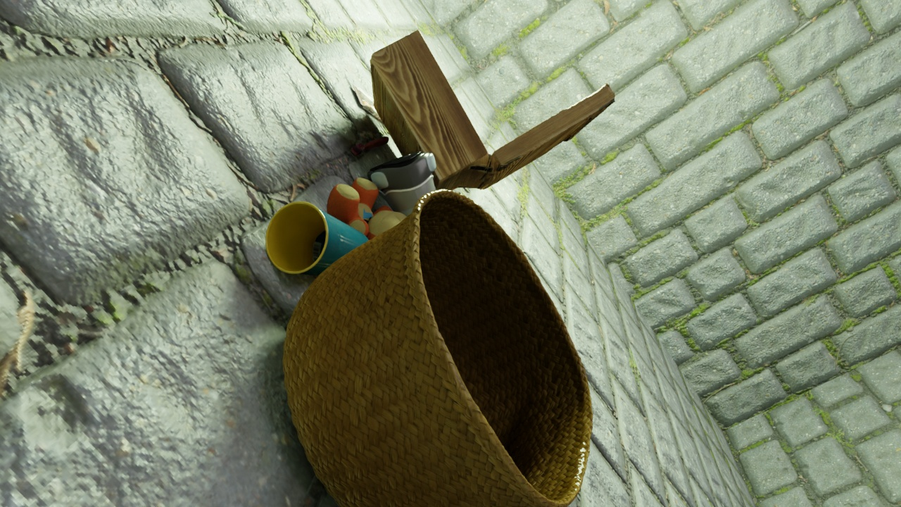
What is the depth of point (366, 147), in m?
1.148
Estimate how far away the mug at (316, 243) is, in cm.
73.8
